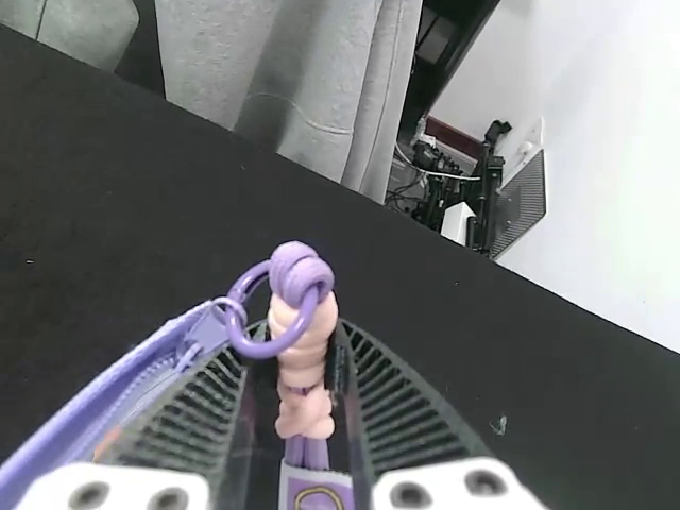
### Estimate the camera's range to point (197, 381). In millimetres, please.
Roughly 104 mm.

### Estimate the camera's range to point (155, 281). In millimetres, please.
Roughly 374 mm.

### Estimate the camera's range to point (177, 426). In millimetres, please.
Roughly 92 mm.

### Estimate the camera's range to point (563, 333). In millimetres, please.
Roughly 473 mm.

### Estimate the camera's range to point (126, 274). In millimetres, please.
Roughly 369 mm.

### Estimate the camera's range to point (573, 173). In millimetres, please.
Roughly 1117 mm.

